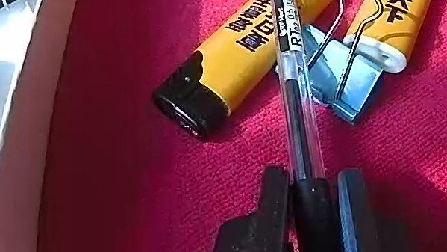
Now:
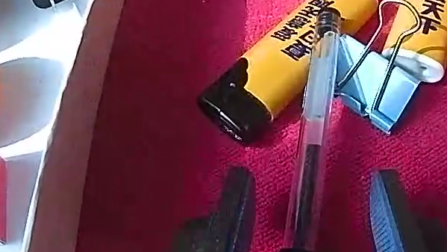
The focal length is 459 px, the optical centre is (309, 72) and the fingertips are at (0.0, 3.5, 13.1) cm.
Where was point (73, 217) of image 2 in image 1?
[29, 222]
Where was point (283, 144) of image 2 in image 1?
[242, 138]
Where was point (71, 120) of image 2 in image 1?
[22, 123]
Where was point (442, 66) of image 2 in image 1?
[404, 54]
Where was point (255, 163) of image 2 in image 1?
[214, 159]
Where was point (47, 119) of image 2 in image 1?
out of view
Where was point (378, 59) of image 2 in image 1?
[339, 47]
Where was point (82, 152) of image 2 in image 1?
[36, 156]
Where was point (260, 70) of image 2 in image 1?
[215, 63]
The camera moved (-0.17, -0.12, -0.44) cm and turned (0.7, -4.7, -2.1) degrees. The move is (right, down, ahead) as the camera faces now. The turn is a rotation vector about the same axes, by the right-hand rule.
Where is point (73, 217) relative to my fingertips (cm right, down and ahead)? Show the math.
In image 1: (29, 222)
Lens distortion: too large to triangulate
Depth by eye ≈ 11.7 cm
Right of the camera ≈ -6.9 cm
Down from the camera ≈ 4.3 cm
Offset = (right, down, depth) - fingertips = (-6.9, 4.3, 11.7) - (0.0, 3.5, 13.1) = (-6.9, 0.8, -1.4) cm
Between the fingers? no
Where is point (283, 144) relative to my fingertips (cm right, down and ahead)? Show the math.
In image 1: (242, 138)
Lens distortion: small
Corrected for the turn = (242, 138) rotated by (-0.7, 4.7, 2.1) degrees = (278, 141)
Disparity in x = 278 - 283 = -5 px, too small to triangulate
Depth by eye ≈ 14.7 cm
Right of the camera = (x - centre x) · depth / focal length = (283 - 309) · 14.7 / 459 = -0.8 cm
Down from the camera = (y - centre y) · depth / focal length = (144 - 72) · 14.7 / 459 = 2.3 cm
Offset = (right, down, depth) - fingertips = (-0.8, 2.3, 14.7) - (0.0, 3.5, 13.1) = (-0.8, -1.2, 1.6) cm
Between the fingers? no
